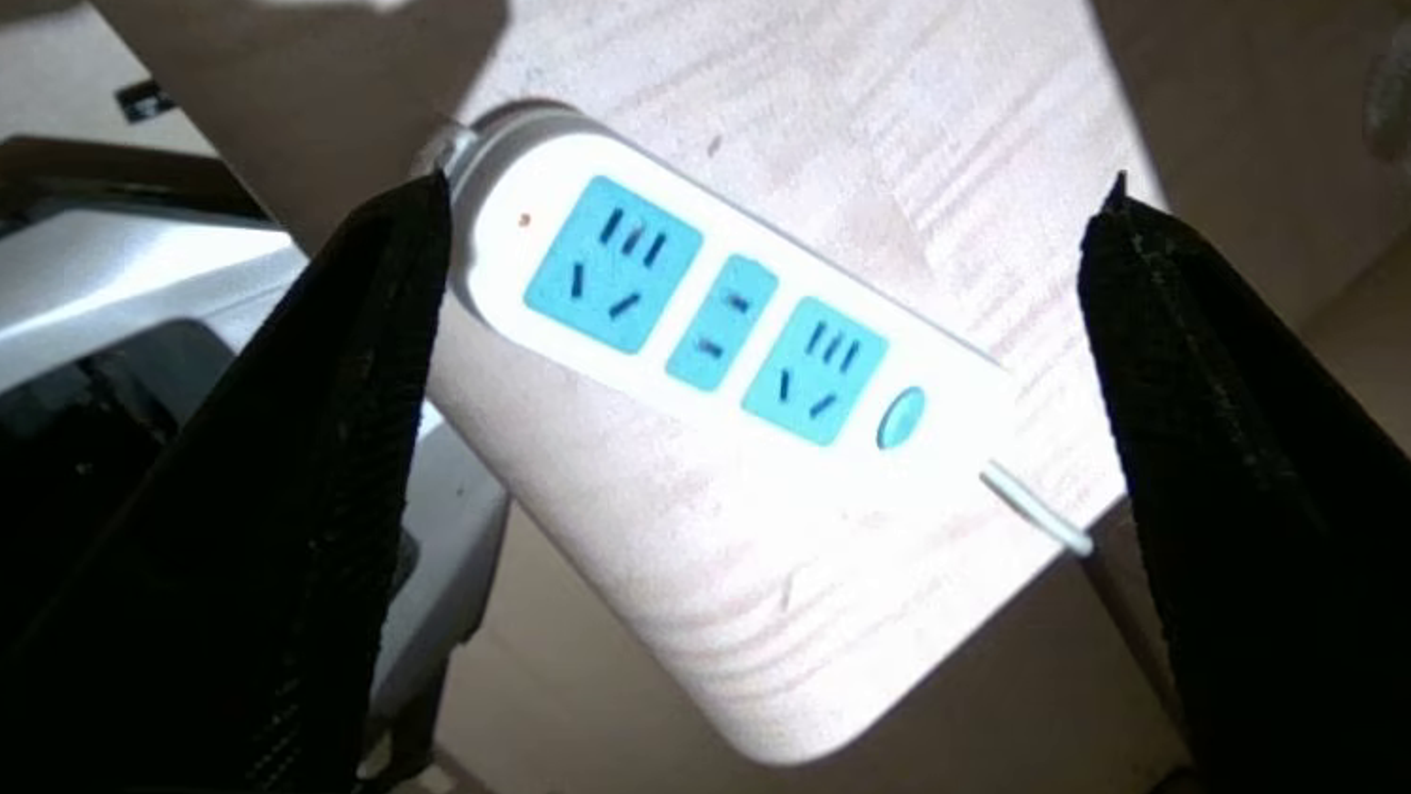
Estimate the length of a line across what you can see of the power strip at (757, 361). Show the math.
Actual size ≈ 4.8 cm
Opposite edges: (719, 426), (820, 257)
Size in the image = √((820 - 719)² + (426 - 257)²) = 197 px
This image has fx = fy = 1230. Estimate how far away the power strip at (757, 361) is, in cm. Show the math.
Depth = focal length · actual size / size in the image = 1230 · 4.8 / 197 = 30.0 cm
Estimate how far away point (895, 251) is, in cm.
34.5
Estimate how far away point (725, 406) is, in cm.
30.1
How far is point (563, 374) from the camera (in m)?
0.307
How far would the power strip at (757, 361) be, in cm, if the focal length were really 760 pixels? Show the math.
Depth = focal length · actual size / size in the image = 760 · 4.8 / 197 = 18.5 cm
